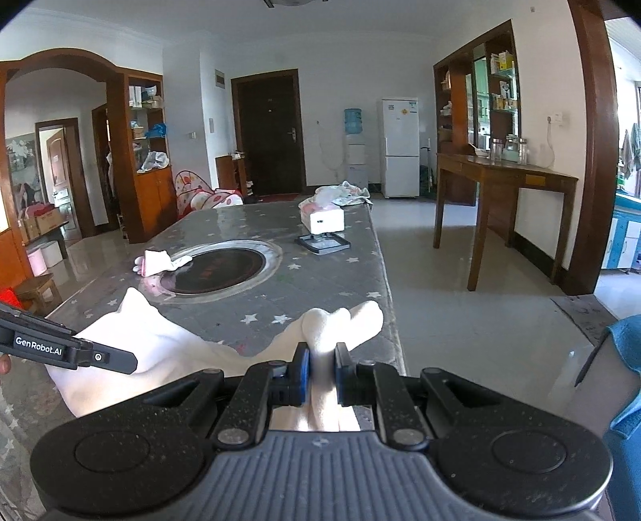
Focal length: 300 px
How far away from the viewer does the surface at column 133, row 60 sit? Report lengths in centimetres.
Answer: 231.3 cm
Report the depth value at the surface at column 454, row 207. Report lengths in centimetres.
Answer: 355.1 cm
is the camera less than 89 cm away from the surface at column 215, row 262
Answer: yes
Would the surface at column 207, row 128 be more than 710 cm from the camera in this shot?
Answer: no
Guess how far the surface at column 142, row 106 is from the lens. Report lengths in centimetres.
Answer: 278.9 cm
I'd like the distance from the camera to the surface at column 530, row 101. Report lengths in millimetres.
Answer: 1590 mm
